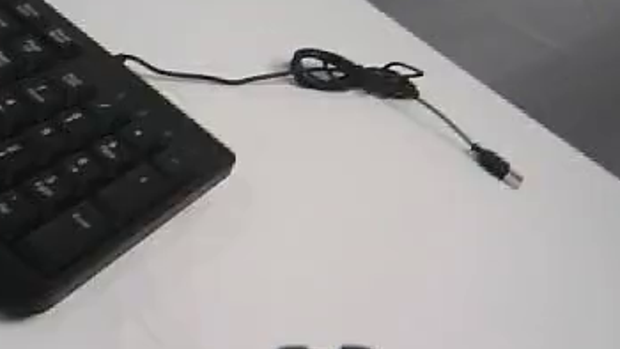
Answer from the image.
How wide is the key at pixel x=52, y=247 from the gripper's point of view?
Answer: 0.017 m
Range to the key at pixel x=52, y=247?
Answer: 0.316 m
